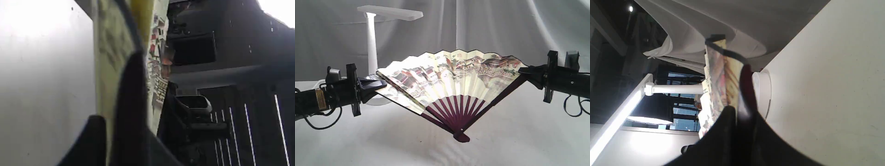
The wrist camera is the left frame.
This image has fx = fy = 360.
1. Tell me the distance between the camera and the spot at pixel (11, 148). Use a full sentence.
The spot at pixel (11, 148) appears at a camera distance of 332 millimeters.
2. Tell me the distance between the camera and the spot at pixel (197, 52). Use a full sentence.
The spot at pixel (197, 52) appears at a camera distance of 7322 millimeters.
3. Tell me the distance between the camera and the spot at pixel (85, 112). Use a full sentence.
The spot at pixel (85, 112) appears at a camera distance of 613 millimeters.
